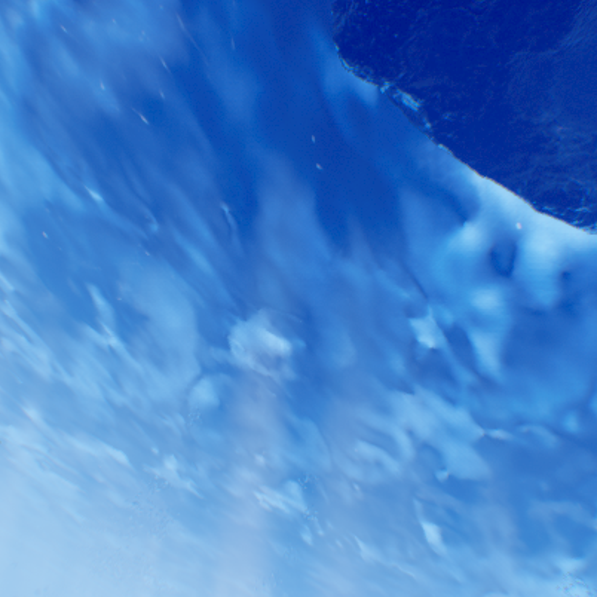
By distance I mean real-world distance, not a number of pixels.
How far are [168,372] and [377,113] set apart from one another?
11.5 meters

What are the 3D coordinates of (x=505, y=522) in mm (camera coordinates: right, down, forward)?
(6362, 6962, 15176)

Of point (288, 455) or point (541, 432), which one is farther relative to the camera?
point (288, 455)

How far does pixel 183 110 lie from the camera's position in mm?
9662

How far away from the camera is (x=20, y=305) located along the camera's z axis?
17.0m

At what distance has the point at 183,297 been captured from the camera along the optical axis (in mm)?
13519

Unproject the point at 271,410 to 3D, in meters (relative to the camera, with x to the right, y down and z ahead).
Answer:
(-0.98, 3.75, 15.73)

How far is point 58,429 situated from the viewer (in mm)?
23915

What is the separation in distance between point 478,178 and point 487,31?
3026 millimetres

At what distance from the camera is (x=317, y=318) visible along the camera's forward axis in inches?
481

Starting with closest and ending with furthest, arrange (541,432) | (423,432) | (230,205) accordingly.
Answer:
1. (230,205)
2. (541,432)
3. (423,432)

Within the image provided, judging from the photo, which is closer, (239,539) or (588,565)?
(588,565)

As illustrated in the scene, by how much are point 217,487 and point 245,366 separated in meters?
9.67

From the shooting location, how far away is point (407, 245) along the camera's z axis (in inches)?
393

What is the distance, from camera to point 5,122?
1149cm

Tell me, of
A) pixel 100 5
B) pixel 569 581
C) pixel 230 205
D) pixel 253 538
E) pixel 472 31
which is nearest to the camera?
pixel 472 31

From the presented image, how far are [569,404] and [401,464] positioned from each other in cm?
557

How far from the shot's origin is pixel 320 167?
949cm

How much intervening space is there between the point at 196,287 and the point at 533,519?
12.1m

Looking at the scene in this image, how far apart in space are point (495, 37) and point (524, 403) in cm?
855

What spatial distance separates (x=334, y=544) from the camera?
20.8 meters

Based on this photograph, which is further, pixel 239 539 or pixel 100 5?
pixel 239 539

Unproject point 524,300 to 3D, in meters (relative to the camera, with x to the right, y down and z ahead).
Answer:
(4.51, 0.06, 9.92)
